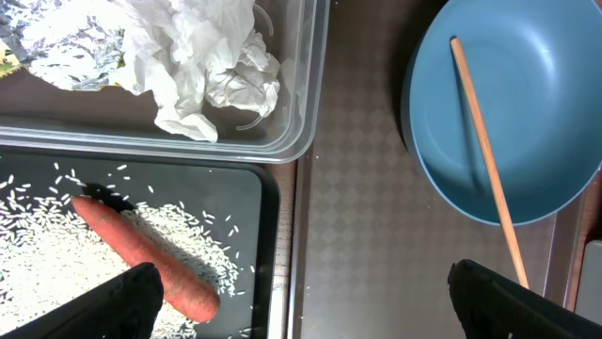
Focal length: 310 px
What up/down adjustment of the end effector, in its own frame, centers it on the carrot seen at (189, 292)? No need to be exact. 11 cm down
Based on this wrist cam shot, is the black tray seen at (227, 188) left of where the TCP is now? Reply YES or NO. YES
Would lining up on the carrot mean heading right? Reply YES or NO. NO
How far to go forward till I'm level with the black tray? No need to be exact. 14 cm
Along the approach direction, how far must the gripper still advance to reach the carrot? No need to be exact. 9 cm
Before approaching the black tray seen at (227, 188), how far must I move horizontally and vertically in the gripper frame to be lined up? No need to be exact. 6 cm left, 5 cm down
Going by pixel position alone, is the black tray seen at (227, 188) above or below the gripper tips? above
